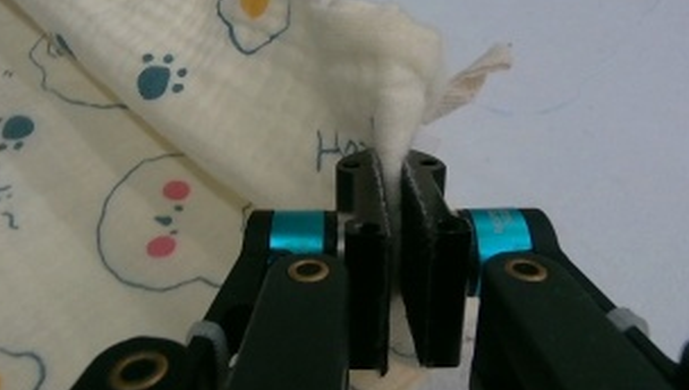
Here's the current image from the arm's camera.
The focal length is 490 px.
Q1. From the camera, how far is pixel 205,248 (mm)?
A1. 151

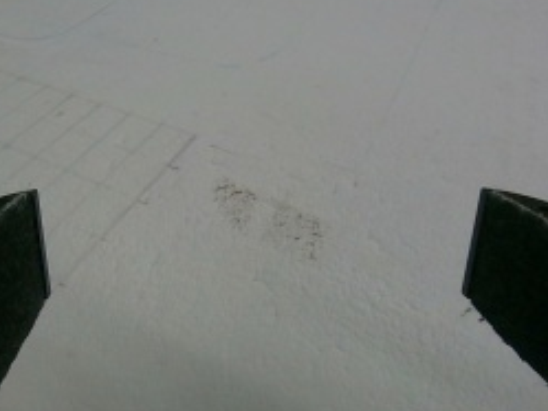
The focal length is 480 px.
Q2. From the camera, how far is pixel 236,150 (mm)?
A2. 220

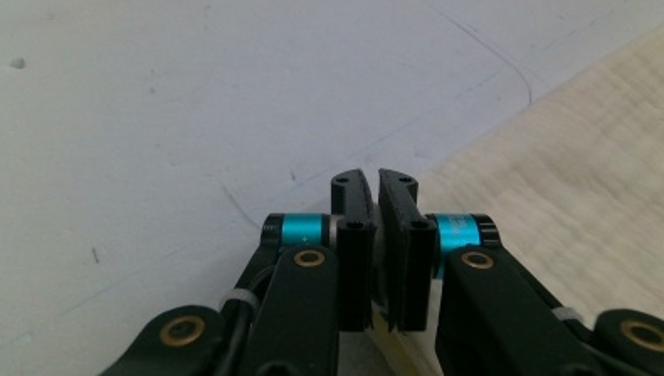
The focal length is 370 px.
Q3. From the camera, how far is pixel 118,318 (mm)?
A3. 103

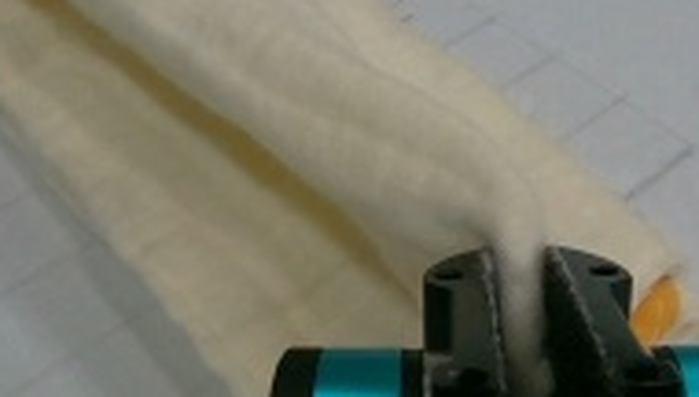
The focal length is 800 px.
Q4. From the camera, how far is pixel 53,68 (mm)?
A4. 175

